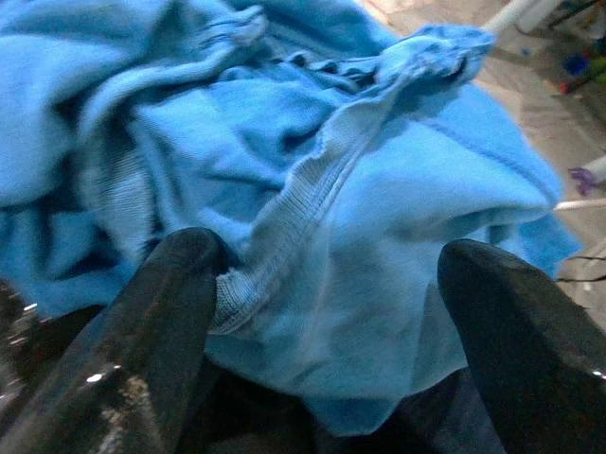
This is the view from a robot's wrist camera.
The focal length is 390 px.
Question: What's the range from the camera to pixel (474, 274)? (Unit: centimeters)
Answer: ~8.6 centimeters

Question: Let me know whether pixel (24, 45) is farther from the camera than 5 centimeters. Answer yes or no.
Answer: Yes

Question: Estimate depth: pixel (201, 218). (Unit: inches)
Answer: ~4.0 inches

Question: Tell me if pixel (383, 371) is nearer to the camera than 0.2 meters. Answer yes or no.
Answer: Yes

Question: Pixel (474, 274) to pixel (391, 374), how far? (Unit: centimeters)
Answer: ~4.6 centimeters

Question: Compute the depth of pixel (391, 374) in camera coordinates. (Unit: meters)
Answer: ~0.115 meters

